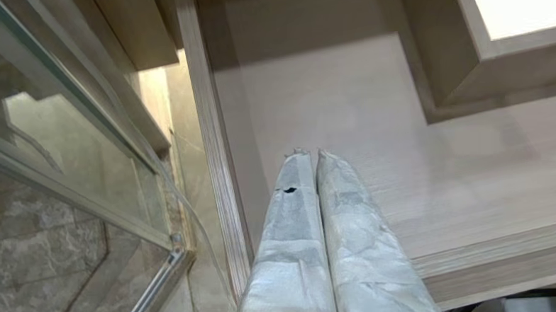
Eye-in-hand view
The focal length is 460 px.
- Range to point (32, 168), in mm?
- 295 mm from the camera.
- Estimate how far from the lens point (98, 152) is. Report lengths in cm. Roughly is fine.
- Depth: 44 cm.
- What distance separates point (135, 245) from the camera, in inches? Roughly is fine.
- Maybe 25 in.
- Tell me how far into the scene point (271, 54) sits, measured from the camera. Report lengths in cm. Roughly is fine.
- The camera is 52 cm from point (271, 54).
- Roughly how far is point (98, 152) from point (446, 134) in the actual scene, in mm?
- It comes to 366 mm.
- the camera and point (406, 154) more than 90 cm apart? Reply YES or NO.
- NO.
